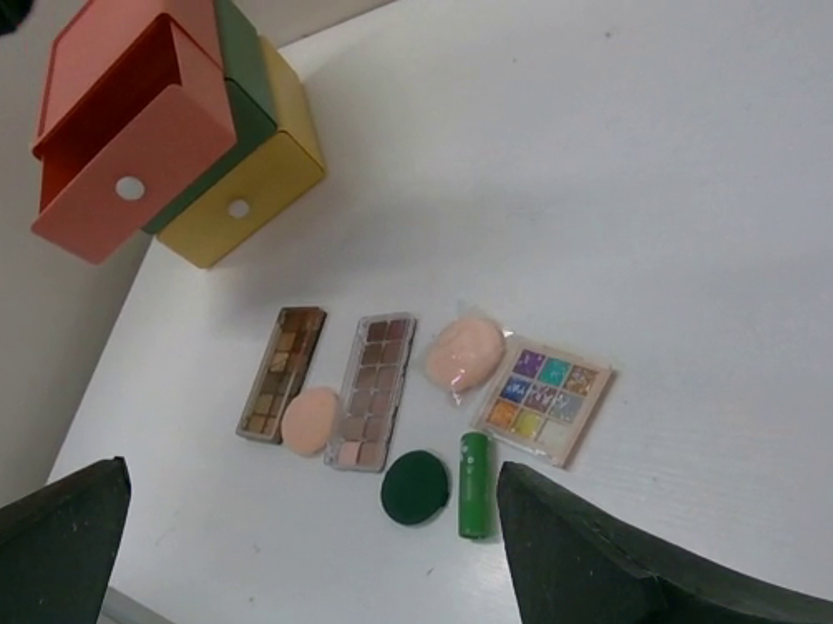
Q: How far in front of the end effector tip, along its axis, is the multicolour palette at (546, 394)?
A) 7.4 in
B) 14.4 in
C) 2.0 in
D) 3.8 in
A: A)
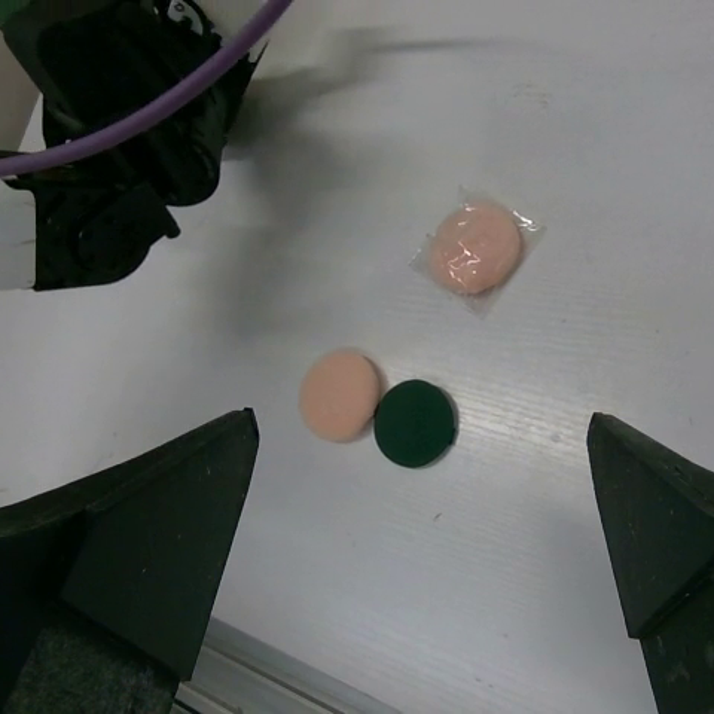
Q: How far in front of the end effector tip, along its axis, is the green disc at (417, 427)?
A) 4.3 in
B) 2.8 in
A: A)
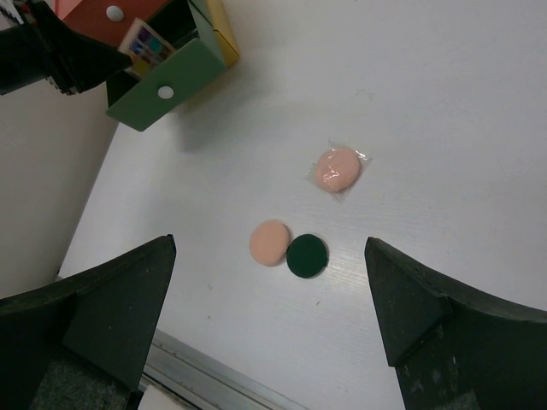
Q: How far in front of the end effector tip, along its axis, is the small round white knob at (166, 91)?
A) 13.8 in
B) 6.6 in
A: A)
